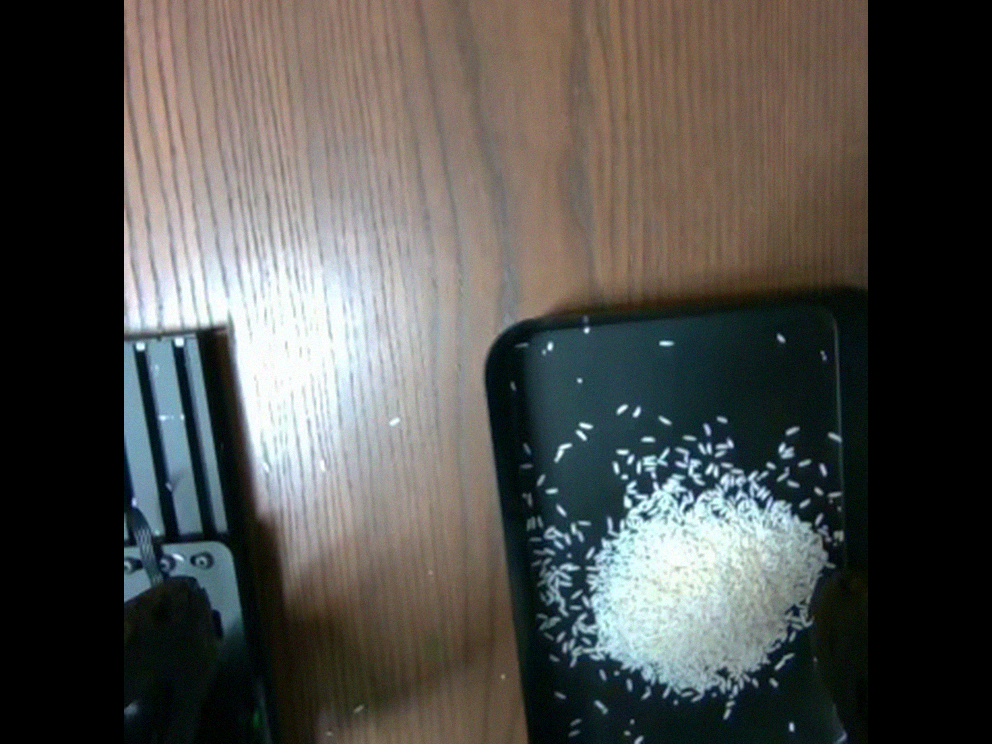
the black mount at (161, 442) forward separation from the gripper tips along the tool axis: 22.0 cm
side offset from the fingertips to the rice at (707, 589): right 10.8 cm
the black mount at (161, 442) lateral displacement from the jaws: left 17.6 cm
